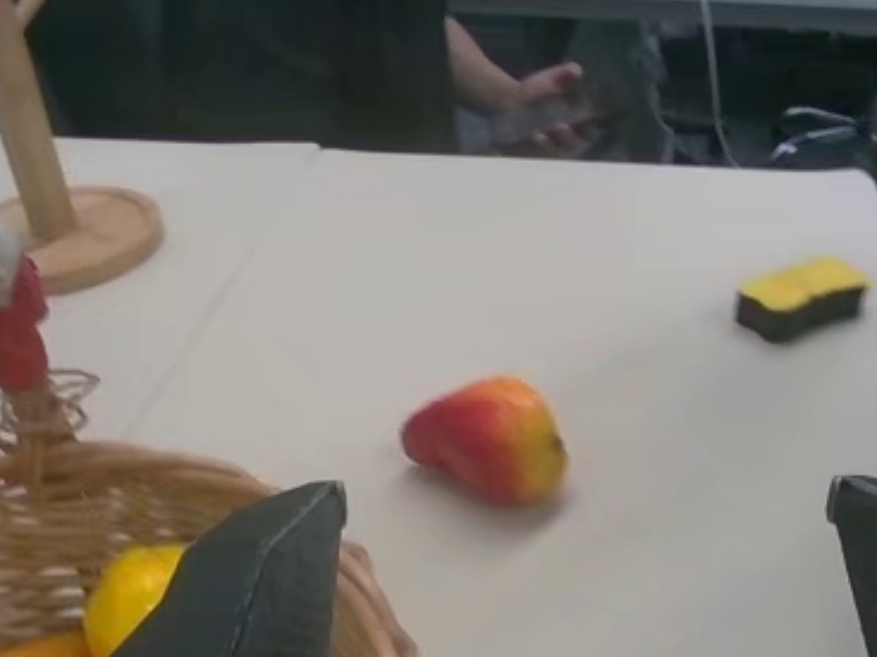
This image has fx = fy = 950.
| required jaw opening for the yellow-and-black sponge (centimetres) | 3.9 |
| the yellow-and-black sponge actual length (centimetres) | 7.8 |
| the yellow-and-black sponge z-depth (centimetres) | 51.6 |
